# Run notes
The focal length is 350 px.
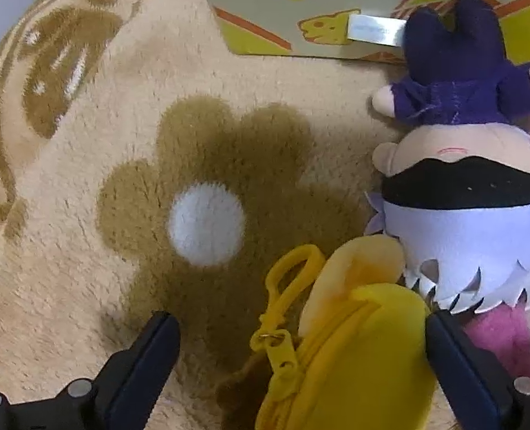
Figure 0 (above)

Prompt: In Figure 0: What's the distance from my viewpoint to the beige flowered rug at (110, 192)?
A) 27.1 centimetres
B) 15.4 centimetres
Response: B)

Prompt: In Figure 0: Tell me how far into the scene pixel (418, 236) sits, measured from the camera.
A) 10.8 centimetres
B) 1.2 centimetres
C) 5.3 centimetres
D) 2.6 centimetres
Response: A)

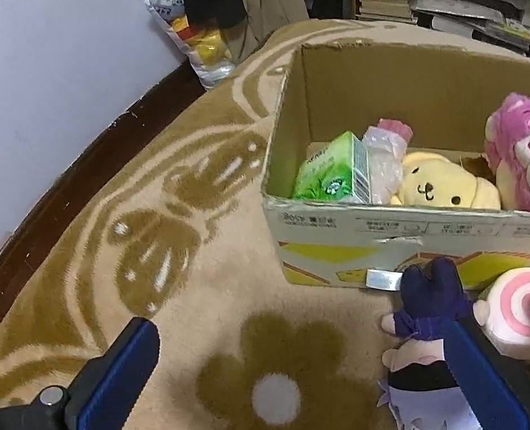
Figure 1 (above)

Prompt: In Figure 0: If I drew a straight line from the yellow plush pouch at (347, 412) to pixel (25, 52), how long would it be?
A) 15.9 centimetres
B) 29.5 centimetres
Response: B)

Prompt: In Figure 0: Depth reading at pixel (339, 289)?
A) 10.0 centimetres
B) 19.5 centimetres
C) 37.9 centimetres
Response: A)

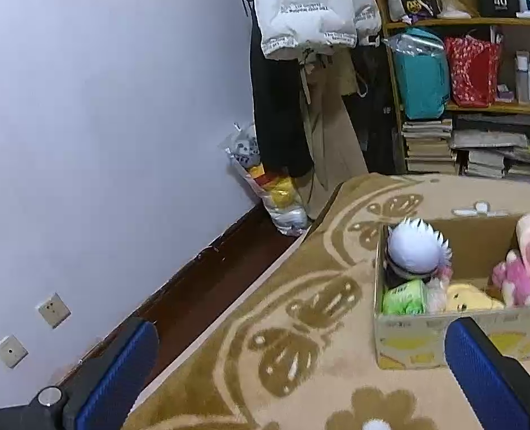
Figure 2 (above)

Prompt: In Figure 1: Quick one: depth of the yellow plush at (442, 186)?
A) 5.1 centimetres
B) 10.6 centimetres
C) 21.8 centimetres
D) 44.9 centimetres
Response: C)

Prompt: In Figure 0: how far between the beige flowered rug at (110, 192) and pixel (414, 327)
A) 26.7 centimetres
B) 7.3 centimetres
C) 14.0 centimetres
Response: C)

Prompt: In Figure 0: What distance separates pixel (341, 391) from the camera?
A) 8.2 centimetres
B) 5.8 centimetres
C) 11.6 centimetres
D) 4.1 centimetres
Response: A)

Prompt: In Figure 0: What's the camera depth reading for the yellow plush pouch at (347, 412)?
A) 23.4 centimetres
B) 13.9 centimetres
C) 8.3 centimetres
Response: C)

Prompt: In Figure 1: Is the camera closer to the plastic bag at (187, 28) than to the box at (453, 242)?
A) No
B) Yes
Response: A)

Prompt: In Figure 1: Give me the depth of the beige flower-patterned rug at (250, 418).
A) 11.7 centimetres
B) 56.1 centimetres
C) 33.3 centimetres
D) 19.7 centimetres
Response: D)

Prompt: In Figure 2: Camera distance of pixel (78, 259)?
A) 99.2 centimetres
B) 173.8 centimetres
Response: A)

